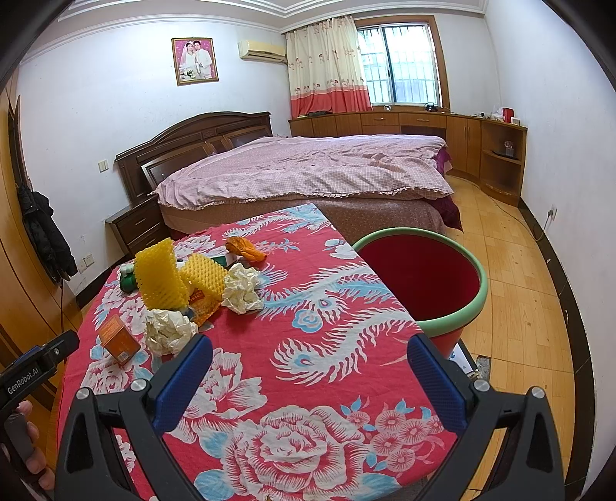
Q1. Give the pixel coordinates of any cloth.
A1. <308, 308>

